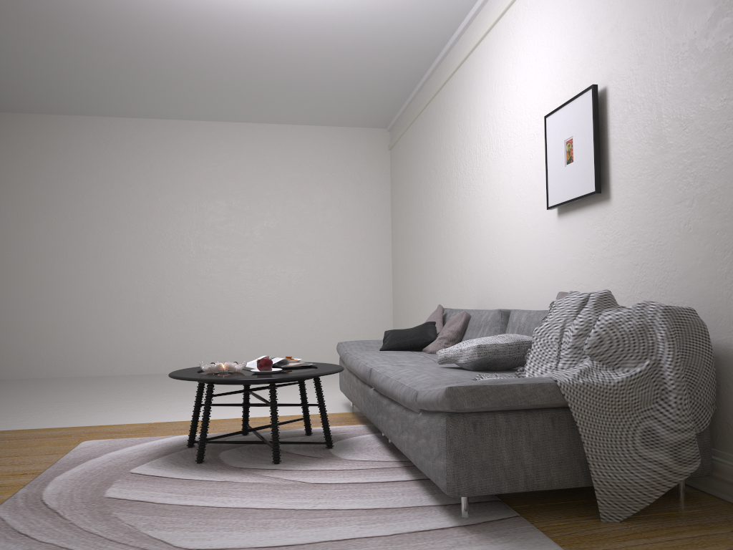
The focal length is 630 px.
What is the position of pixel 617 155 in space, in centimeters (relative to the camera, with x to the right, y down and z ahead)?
(114, -61, 322)

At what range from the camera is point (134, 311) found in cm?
788

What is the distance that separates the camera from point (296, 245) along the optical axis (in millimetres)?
8335

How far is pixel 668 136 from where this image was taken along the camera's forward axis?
2.82 m

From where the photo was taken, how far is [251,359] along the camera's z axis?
8.14 meters

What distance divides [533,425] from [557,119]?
2.09 meters

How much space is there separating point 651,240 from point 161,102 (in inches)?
245

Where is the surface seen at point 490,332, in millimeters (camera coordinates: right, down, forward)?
(614, 353, 3937)

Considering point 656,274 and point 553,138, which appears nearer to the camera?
point 656,274

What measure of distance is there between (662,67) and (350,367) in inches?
103

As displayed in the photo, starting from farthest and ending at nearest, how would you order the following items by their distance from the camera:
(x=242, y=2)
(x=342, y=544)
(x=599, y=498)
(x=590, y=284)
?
(x=242, y=2) > (x=590, y=284) > (x=599, y=498) > (x=342, y=544)

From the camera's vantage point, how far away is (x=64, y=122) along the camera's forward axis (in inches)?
308

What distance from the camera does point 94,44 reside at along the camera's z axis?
227 inches

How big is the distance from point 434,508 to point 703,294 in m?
1.39

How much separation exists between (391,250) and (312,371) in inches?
210

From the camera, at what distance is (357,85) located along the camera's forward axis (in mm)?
6961

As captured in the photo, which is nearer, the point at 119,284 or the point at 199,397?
the point at 199,397

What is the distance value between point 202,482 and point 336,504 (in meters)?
0.72

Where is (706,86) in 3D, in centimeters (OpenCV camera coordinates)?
(128, -77, 258)

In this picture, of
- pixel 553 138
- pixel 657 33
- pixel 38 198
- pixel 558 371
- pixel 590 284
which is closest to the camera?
pixel 558 371

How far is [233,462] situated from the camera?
316 centimetres

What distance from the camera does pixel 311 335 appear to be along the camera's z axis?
8.32 m

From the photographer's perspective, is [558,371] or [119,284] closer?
[558,371]
